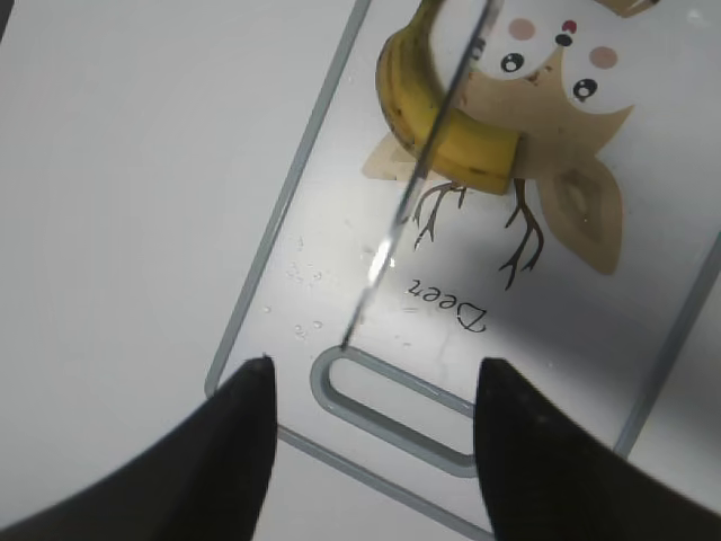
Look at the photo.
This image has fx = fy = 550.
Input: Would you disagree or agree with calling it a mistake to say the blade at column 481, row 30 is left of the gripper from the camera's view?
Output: Agree.
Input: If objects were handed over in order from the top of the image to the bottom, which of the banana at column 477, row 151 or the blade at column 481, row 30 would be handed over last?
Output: The banana.
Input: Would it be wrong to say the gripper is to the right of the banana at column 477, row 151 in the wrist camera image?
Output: Yes.
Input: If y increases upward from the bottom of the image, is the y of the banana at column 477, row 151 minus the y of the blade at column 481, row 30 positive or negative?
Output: Negative.
